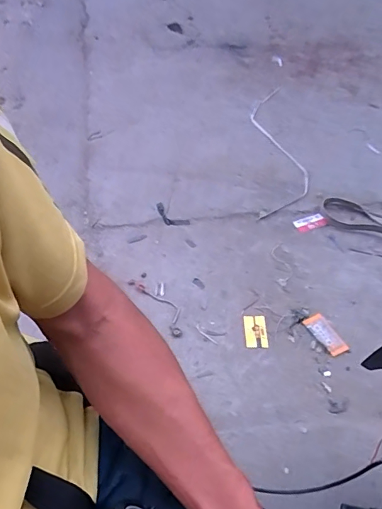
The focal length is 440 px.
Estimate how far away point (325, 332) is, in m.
1.040
